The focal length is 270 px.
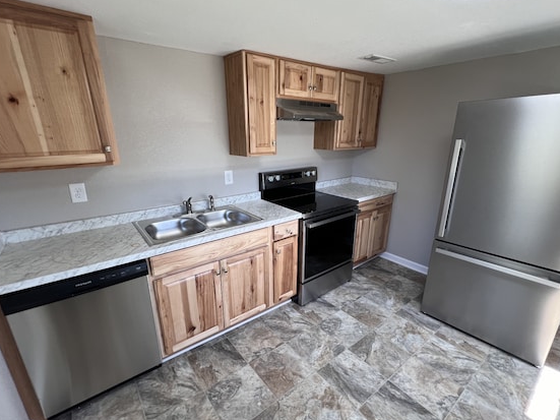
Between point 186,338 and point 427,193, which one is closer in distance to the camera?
point 186,338

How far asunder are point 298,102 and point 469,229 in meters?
1.80

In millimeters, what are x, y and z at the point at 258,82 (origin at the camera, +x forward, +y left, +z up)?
(2228, 178, 1040)

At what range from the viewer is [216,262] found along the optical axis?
1955 mm

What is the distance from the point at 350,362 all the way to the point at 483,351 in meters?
1.09

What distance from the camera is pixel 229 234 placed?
195cm

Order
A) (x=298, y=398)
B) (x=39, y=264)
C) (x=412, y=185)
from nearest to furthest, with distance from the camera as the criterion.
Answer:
(x=39, y=264) → (x=298, y=398) → (x=412, y=185)

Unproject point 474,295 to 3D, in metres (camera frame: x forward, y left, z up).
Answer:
(2.14, -1.57, -0.70)

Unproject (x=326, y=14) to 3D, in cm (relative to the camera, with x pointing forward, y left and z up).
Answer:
(149, -25, 106)

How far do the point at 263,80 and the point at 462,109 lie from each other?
5.05 feet

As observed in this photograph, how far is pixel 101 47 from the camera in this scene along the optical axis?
1.79m

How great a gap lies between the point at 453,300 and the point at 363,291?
84cm

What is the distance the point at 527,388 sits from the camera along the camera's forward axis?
68.7 inches

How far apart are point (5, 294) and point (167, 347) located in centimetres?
98

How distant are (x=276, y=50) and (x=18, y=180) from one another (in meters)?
1.99

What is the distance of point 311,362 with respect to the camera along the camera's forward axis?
195 cm

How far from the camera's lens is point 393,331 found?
228 centimetres

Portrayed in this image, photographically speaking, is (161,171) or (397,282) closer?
(161,171)

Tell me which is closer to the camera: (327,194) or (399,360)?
(399,360)

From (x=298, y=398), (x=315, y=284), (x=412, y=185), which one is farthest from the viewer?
(x=412, y=185)

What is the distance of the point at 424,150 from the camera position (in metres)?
3.00

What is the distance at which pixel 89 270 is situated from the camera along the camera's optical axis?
143 centimetres

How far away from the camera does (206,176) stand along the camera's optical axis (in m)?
2.41
